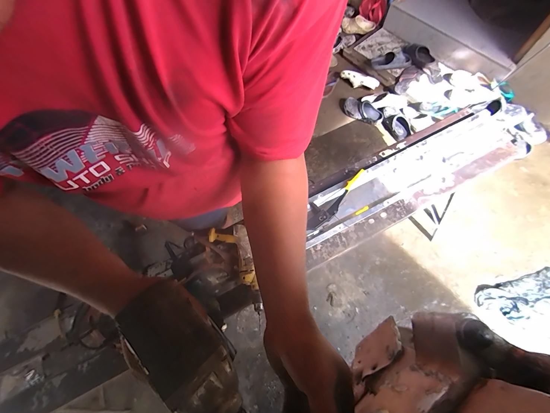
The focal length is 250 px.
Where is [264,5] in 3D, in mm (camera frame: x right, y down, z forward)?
(-6, -120, 152)

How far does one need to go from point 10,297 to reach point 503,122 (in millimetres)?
2893

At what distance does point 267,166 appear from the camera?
35.1cm

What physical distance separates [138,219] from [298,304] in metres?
1.389

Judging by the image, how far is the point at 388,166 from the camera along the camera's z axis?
0.945m

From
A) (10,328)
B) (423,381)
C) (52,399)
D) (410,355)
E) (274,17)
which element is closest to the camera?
(274,17)

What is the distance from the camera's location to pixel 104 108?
204mm

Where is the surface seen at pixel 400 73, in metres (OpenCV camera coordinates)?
(0.785, -0.829, 1.589)

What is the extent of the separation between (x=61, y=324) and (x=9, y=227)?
0.719 m

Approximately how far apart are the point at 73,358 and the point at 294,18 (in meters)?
1.062

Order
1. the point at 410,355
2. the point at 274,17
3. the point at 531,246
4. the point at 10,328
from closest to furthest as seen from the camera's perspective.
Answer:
the point at 274,17 < the point at 410,355 < the point at 10,328 < the point at 531,246

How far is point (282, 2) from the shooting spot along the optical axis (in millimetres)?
153

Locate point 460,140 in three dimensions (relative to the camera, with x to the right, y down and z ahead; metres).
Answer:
(0.802, -0.286, 1.101)

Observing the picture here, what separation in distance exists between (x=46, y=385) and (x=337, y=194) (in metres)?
1.096

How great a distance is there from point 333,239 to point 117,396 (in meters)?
1.185

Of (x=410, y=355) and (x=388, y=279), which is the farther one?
(x=388, y=279)

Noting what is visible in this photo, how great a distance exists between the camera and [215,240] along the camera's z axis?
0.862 m

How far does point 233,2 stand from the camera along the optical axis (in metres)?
0.143

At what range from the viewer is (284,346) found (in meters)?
0.294

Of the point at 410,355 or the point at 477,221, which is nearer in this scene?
the point at 410,355

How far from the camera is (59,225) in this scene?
0.333m

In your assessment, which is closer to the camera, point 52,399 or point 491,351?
point 491,351

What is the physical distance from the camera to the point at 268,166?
34.9 centimetres
